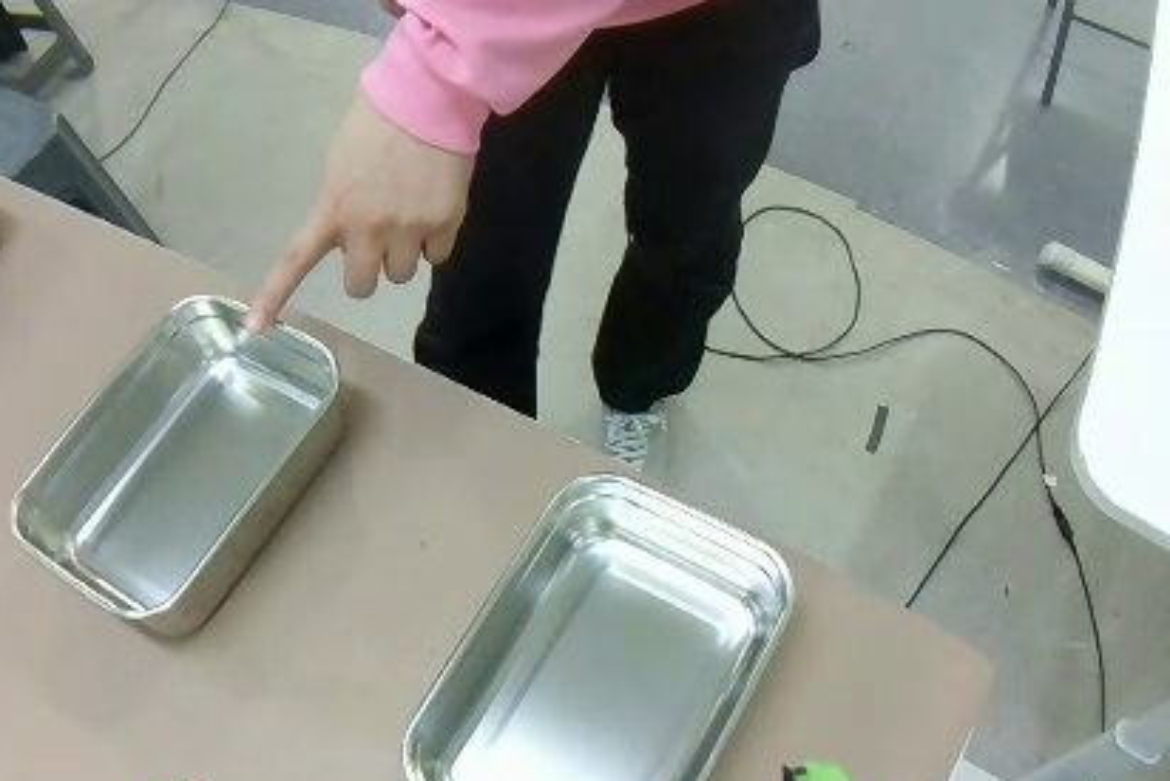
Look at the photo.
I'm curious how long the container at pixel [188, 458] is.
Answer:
7.5 inches
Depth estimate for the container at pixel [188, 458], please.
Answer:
23.6 inches
